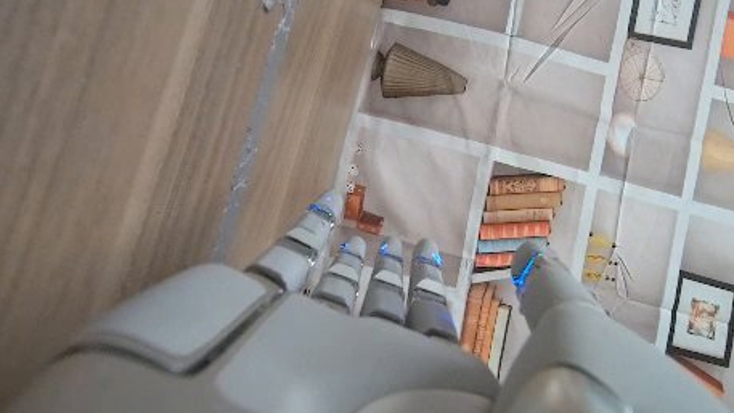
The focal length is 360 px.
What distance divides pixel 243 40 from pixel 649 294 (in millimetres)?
571

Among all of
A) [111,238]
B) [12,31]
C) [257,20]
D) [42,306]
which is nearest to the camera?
[12,31]

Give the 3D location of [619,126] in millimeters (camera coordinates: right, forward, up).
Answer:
(364, 488, 107)

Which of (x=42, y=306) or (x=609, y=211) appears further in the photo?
(x=609, y=211)

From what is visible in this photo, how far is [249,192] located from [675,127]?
57.9 cm

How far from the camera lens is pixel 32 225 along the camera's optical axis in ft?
0.401

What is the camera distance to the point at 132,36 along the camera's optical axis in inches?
5.63

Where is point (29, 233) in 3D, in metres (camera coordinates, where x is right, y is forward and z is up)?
(-0.103, 0.121, -0.008)

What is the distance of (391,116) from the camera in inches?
20.39

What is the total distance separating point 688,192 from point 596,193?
0.134 m

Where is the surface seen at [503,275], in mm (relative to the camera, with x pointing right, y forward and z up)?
(195, 482, -91)

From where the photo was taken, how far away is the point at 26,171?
0.384 feet

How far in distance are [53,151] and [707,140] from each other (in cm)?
69.1

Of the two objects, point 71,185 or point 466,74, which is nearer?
point 71,185

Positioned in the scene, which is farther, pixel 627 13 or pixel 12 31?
pixel 627 13

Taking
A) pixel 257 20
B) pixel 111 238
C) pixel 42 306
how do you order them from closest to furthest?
pixel 42 306 < pixel 111 238 < pixel 257 20

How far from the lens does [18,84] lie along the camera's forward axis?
0.363 feet

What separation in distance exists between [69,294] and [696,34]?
0.732 metres

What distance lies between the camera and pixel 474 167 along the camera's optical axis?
0.499 meters

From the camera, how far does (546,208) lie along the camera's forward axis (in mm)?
486

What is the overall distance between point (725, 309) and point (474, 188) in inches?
15.63

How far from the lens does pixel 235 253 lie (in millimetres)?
264

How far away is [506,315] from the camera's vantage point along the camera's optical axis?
47.7 centimetres
